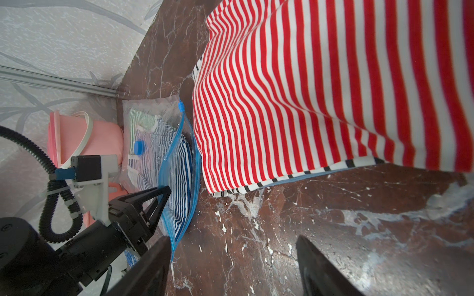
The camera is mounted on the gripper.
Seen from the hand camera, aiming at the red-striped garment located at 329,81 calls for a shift up.
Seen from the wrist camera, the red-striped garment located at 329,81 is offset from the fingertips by 67 millimeters right.
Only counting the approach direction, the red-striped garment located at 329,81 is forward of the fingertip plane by 60 millimeters.
